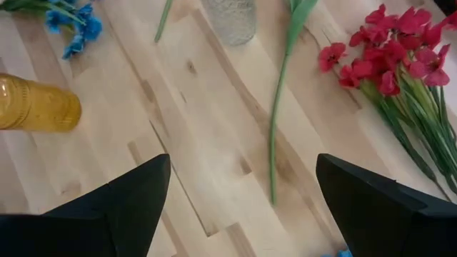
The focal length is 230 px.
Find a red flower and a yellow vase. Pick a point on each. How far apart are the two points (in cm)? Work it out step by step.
Red flower: pixel (332, 53), depth ≈ 27.0 cm
Yellow vase: pixel (40, 108), depth ≈ 27.0 cm
Difference in the image plane ≈ 35.0 cm
Depth difference = 27.0 - 27.0 = 0.0 cm
Straight-line distance = √(difference in the image plane² + depth difference²) = √(35.0² + 0.0²) = 35.0 cm
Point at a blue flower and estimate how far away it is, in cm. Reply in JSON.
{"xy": [75, 47], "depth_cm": 33.0}
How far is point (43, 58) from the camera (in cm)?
35.1
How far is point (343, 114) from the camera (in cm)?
26.9
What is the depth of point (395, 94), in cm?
23.8
